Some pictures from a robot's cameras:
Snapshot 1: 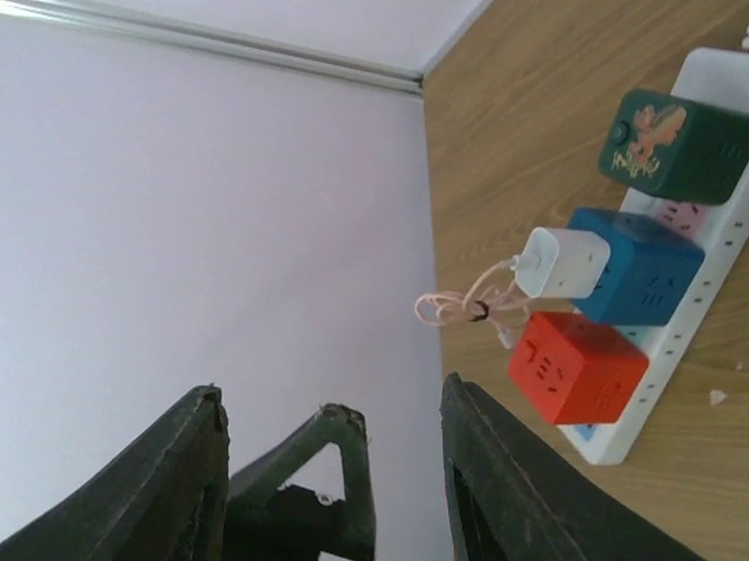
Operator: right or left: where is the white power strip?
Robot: right
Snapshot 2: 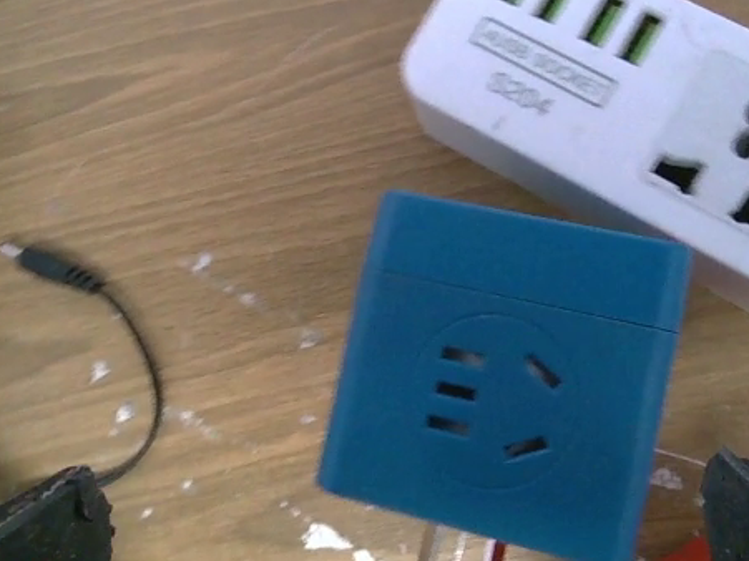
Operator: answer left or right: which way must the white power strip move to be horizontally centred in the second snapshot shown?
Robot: left
